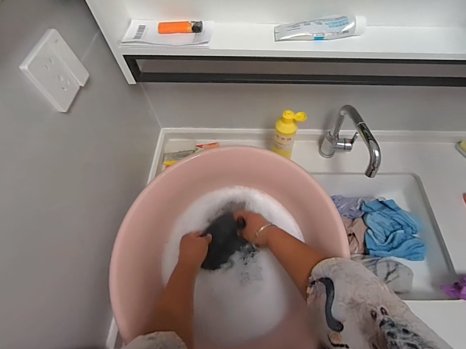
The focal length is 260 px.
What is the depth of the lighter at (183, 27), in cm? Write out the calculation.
Endpoints: (157, 28), (203, 26)
True span ≈ 8.6 cm
Span in pixels = sqrt((203 - 157)^2 + (28 - 26)^2) = 46 px
Depth = focal length * true span / span in pixels = 260 * 8.6 / 46 = 48.6 cm
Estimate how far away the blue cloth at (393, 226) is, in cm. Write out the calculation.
Endpoints: (364, 241), (424, 242)
True span ≈ 16.8 cm
Span in pixels = sqrt((424 - 364)^2 + (242 - 241)^2) = 60 px
Depth = focal length * true span / span in pixels = 260 * 16.8 / 60 = 72.8 cm
